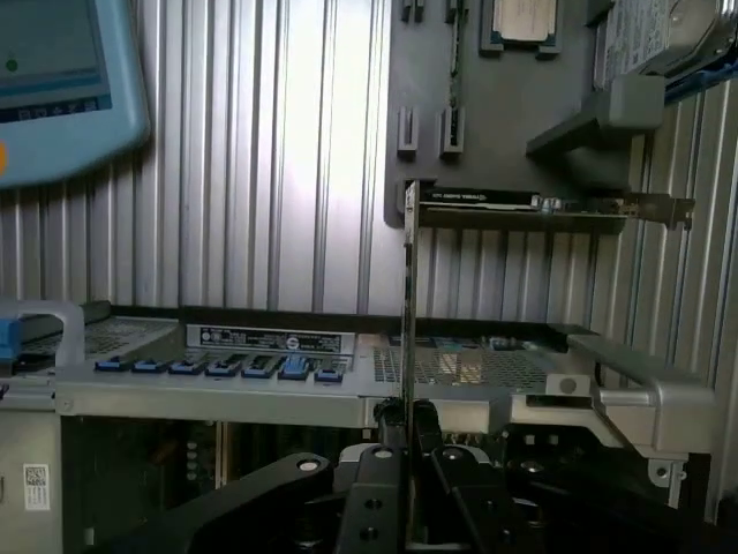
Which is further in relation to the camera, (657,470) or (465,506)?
(657,470)

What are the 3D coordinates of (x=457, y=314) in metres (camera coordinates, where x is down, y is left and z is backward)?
(0.029, -0.078, -0.400)

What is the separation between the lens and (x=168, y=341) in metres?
0.347

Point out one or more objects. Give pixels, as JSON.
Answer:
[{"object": "ram", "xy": [407, 290]}]

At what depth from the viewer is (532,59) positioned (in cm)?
37.0

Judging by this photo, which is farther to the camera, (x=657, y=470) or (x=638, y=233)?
(x=638, y=233)

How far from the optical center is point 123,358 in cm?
28.2

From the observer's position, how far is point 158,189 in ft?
1.274

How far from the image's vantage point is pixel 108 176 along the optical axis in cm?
38.5

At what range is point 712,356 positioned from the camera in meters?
0.409

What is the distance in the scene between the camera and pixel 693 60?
0.254m

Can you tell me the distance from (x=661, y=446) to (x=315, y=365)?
0.201 meters

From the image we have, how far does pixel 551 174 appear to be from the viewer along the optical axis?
37.9 centimetres

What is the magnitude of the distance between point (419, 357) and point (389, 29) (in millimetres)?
272

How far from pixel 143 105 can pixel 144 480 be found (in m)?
0.284

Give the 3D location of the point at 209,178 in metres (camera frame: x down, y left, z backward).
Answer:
(-0.089, 0.136, -0.387)

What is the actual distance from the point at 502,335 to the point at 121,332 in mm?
301

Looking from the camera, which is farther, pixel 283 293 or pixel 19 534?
pixel 283 293
